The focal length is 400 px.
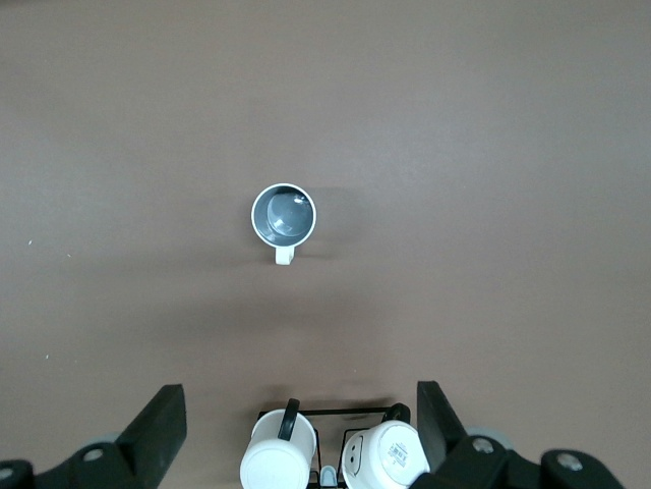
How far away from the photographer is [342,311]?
0.619 meters

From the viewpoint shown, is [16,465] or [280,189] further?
[280,189]

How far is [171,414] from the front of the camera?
137 mm

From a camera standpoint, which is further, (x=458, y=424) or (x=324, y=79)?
(x=324, y=79)

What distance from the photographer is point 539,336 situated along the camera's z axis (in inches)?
24.29

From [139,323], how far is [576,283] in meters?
0.689

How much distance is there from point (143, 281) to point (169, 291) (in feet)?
0.141

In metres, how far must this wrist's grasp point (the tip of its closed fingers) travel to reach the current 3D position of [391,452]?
0.372

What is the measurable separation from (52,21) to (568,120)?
773 mm

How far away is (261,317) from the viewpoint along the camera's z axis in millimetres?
622

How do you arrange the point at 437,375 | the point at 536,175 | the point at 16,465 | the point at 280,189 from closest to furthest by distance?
the point at 16,465 < the point at 280,189 < the point at 536,175 < the point at 437,375

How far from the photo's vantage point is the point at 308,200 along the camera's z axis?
1.814 ft

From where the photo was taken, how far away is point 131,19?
57.1cm

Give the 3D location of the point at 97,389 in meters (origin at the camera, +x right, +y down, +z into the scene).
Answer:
(-0.378, 0.235, 0.639)

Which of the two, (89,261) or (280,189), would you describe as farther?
(89,261)

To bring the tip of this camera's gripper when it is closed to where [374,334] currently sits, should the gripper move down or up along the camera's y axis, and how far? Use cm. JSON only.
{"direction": "down", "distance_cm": 8.0}

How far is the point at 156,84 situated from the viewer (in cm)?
58.2

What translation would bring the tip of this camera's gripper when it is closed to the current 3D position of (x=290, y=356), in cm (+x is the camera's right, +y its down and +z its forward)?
(-4.9, 11.6, 46.5)

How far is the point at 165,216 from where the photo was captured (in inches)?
23.84

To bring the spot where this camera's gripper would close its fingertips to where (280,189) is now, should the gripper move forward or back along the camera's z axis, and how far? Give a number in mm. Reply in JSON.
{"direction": "forward", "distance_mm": 382}

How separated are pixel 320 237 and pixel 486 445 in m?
0.510

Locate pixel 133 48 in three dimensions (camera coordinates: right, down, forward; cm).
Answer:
(-28.7, -29.2, 57.6)

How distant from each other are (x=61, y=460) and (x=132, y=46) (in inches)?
26.63

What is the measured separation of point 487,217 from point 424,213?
0.315 ft

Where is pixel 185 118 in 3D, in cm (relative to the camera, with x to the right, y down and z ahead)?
(-21.3, -19.1, 58.7)

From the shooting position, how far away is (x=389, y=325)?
620mm

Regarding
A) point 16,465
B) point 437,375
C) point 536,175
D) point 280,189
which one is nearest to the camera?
point 16,465
